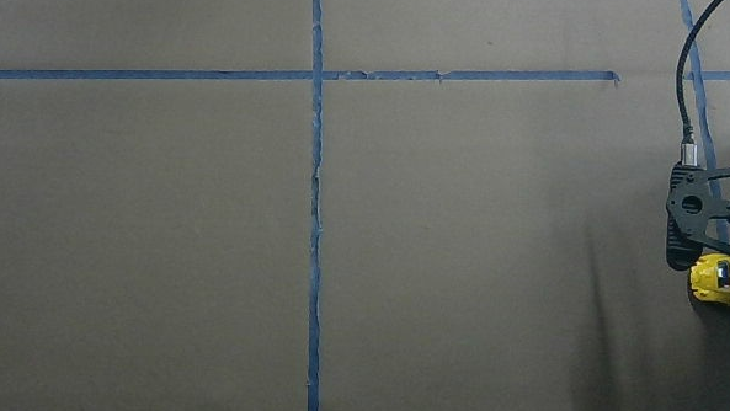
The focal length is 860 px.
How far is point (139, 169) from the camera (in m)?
0.856
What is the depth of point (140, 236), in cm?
83.6
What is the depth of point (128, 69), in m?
0.898
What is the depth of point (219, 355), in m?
0.795
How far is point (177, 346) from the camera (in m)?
0.797
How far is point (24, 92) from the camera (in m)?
0.890
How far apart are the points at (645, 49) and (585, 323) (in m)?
0.305
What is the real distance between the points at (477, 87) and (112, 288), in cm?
41.7
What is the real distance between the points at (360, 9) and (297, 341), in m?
0.366
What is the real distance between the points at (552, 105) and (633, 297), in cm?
21.0
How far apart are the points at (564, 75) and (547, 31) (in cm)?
5.8
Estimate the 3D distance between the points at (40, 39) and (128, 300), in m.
0.301
